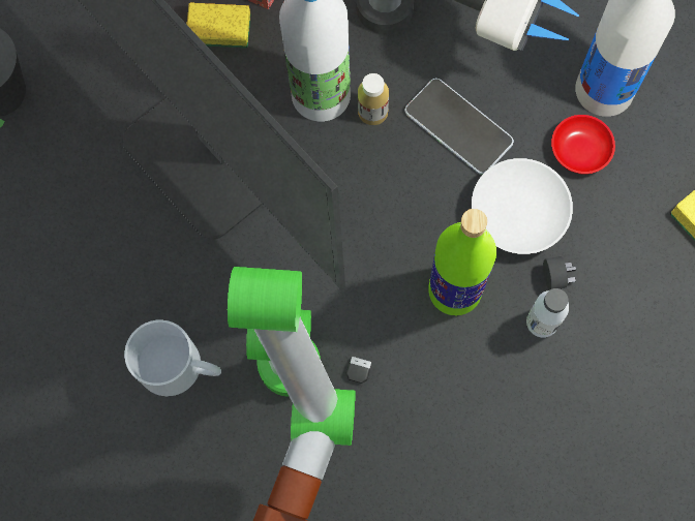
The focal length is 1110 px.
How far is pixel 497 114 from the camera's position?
1.643m

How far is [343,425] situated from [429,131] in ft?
1.727

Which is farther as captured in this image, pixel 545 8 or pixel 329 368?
pixel 545 8

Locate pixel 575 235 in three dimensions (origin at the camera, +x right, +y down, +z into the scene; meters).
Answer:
(0.328, -0.036, 1.586)

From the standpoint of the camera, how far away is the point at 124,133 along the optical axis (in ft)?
5.359

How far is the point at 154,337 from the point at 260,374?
0.525 feet

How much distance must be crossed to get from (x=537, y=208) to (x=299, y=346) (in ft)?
1.756

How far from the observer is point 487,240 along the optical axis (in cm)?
135.7

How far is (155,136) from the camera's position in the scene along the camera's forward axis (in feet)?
5.352

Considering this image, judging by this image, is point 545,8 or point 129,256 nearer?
point 129,256

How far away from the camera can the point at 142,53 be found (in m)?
1.456

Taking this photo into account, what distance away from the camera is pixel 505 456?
149.7cm

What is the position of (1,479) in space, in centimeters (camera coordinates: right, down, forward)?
(-46.3, 29.3, 150.3)

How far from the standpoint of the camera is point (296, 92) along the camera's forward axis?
1.582 m

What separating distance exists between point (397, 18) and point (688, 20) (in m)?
0.447

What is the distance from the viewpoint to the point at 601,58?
4.928 ft
